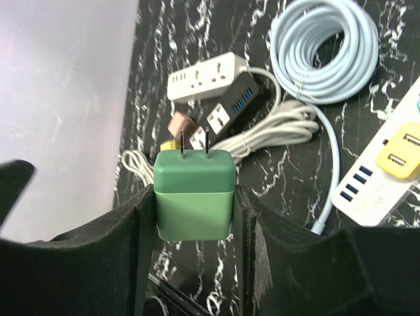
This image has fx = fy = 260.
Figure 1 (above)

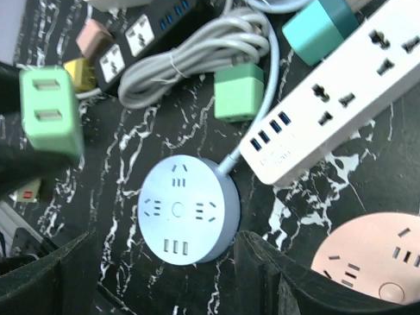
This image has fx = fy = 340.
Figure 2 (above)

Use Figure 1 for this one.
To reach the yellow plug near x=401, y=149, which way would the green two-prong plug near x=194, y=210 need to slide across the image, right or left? Right.
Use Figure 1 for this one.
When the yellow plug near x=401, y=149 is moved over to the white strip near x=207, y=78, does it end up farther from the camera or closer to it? Farther.
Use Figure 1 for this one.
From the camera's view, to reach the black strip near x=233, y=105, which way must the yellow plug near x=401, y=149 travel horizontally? Left.
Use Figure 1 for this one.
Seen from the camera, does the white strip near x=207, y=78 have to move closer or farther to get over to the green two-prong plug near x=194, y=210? Closer.
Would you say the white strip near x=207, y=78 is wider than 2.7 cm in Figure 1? Yes.
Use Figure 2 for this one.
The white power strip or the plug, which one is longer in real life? The white power strip.
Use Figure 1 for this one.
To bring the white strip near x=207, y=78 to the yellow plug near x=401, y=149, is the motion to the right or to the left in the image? Right.
